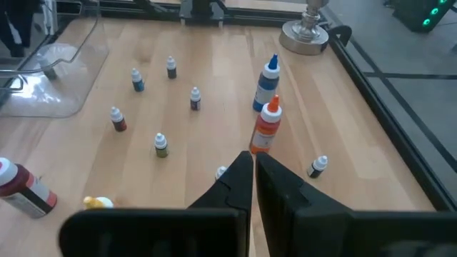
Operator: For the tiny bottle at x=318, y=166 and the small white-capped bottle at x=196, y=97, which is farther from the gripper's fingertips?
Robot: the small white-capped bottle
Operator: Against the small dark bottle at x=170, y=61, is the tiny bottle at x=318, y=166 positioned right or left in this shot?
Robot: right
Operator: In image coordinates, must the small dark bottle at x=170, y=61 move up or down to reach the tiny bottle at x=318, y=166?
Robot: down
